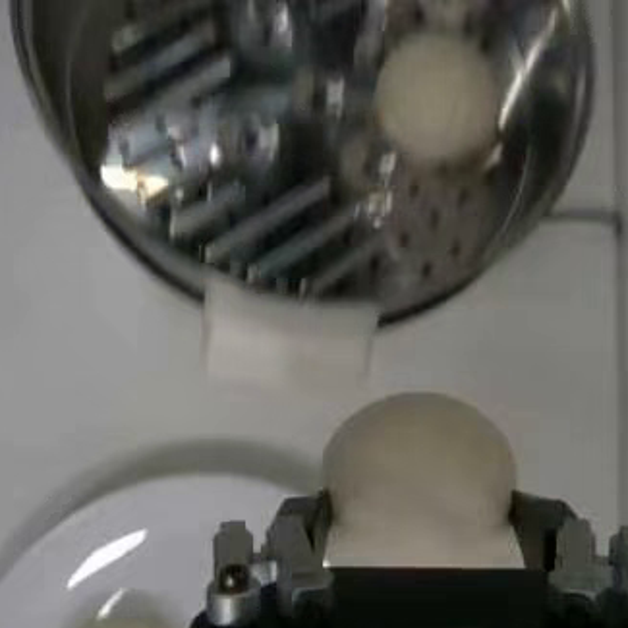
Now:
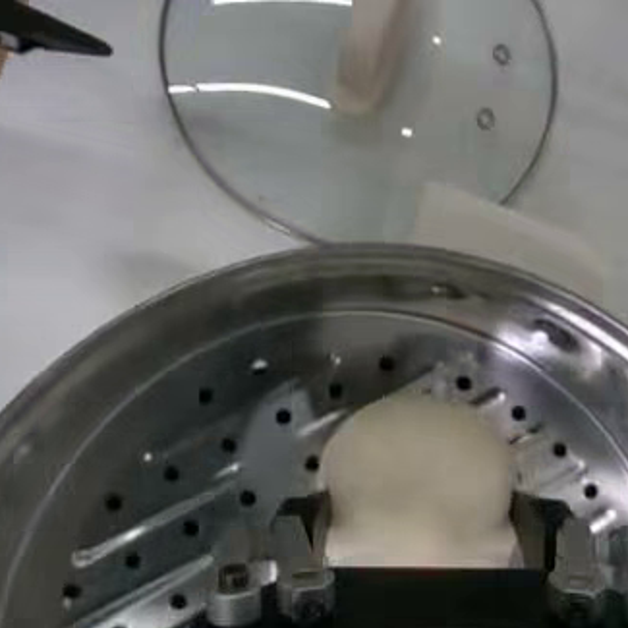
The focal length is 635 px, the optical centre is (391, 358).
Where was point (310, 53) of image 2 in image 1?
out of view
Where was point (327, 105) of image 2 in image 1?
out of view
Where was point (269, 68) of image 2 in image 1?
out of view
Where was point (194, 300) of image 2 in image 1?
out of view
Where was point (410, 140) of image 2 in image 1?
out of view
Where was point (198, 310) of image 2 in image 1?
out of view
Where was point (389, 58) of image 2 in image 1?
out of view
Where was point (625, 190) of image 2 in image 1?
out of view
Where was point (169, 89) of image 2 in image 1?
out of view
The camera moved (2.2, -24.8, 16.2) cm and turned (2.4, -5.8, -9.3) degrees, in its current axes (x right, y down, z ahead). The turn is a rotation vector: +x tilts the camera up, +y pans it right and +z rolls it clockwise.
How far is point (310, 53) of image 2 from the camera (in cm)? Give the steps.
Same point in image 1: out of view, so can't triangulate
Depth: about 44.5 cm
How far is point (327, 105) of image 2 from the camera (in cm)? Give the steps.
Same point in image 1: out of view, so can't triangulate
Depth: about 44.2 cm
